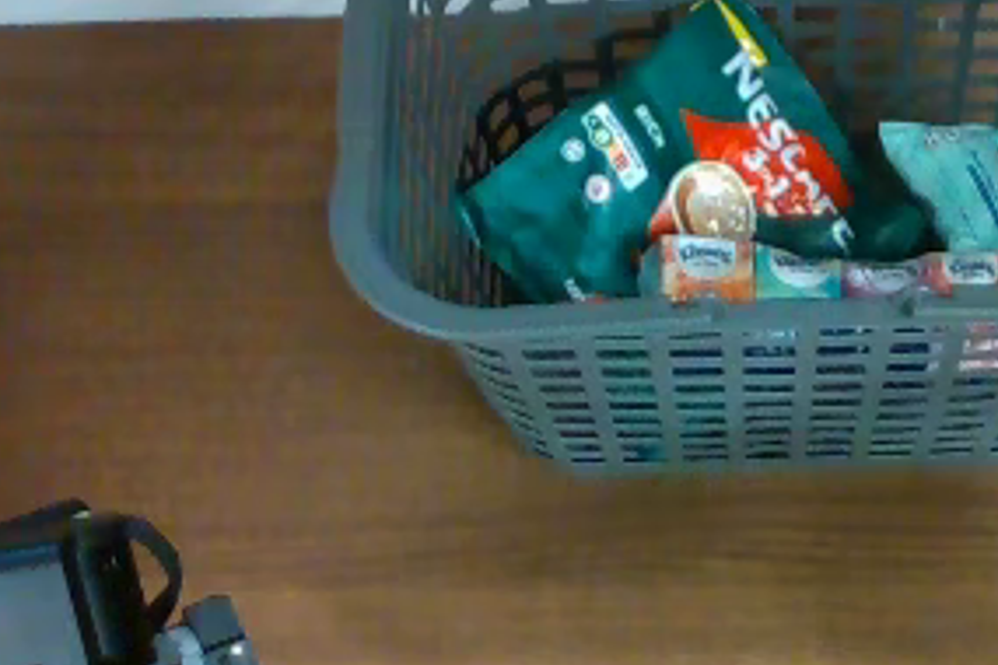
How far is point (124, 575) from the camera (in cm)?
59.3
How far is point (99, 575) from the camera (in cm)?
58.2
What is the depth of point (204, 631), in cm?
72.4
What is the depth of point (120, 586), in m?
0.590
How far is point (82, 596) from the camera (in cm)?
57.4
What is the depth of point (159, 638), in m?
0.691
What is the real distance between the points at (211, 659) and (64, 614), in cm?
16.4
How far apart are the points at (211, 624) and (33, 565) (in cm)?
17.3
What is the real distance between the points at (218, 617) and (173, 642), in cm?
3.5
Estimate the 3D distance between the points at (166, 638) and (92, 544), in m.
0.120
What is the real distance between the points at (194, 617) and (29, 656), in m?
0.162
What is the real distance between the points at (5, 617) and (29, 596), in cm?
1.1
